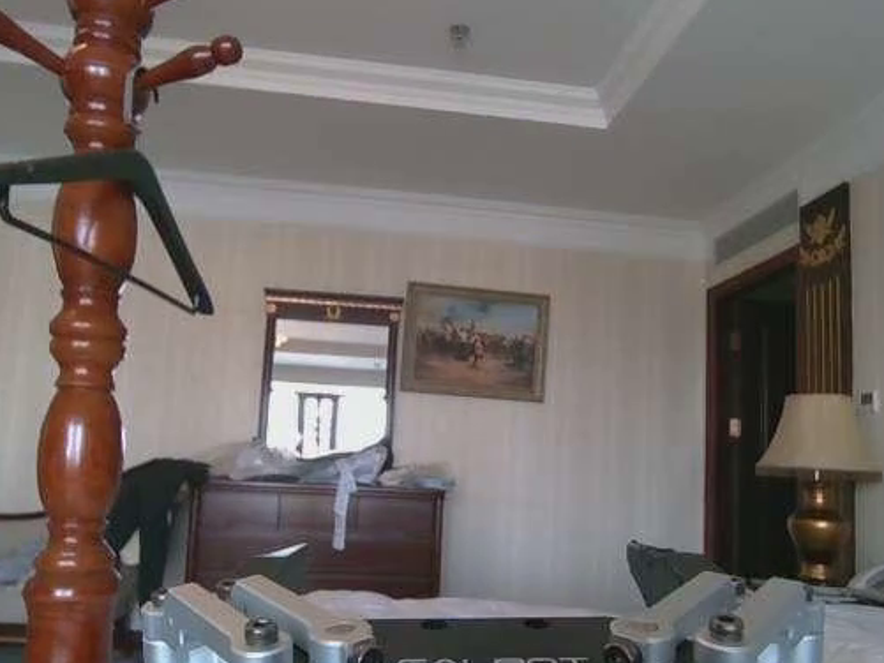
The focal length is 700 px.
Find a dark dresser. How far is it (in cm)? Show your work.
Pixel: (240, 521)
Edge pixels: (187, 532), (439, 544)
Size in the image = sqrt((439 - 187)^2 + (544 - 532)^2) = 252 px
Physical size: about 115.5 cm
Distance from the camera = focal length * physical size / size in the image = 700 * 115.5 / 252 = 320.8 cm
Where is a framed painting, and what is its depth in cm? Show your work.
Pixel: (471, 341)
Edge pixels: (404, 336), (546, 347)
Size in the image = sqrt((546 - 404)^2 + (347 - 336)^2) = 142 px
Physical size: about 81.3 cm
Distance from the camera = focal length * physical size / size in the image = 700 * 81.3 / 142 = 400.8 cm
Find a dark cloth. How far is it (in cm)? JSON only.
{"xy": [150, 485], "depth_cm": 282.1}
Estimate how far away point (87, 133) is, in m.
0.72
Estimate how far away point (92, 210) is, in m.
0.70
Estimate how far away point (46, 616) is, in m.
0.67
